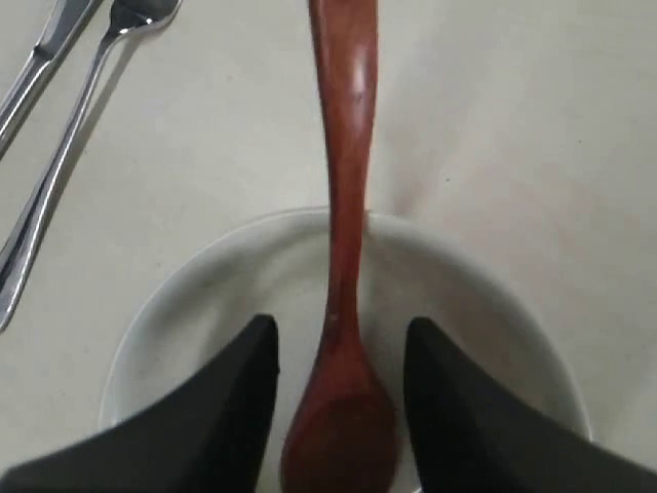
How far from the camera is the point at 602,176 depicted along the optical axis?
0.17m

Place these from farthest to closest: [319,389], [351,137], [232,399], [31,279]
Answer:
[31,279] > [319,389] > [351,137] > [232,399]

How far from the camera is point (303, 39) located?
0.20m

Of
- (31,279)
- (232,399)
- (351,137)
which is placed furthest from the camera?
(31,279)

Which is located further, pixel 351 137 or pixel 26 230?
pixel 26 230

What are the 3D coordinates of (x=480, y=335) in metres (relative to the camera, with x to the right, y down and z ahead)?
(0.045, 0.033, 0.151)

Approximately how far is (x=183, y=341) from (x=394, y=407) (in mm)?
76

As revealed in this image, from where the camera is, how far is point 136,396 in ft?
0.50

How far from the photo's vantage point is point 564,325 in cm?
17.4

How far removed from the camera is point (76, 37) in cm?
21.6

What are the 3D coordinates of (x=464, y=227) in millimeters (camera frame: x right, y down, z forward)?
(49, 1, 182)

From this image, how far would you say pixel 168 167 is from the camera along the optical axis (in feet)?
0.67

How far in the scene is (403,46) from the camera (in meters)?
0.19

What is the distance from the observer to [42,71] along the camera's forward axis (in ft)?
0.71

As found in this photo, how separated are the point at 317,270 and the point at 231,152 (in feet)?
0.20

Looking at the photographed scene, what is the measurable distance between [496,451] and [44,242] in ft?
0.67

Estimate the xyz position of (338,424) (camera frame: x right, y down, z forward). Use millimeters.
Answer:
(3, 64, 162)

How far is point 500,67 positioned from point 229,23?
0.11 metres

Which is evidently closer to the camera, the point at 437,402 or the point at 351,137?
the point at 437,402

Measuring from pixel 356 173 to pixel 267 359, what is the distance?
5.0 cm

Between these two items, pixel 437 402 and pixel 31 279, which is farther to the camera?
pixel 31 279

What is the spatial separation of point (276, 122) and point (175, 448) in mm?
151

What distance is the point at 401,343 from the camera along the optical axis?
17.7cm
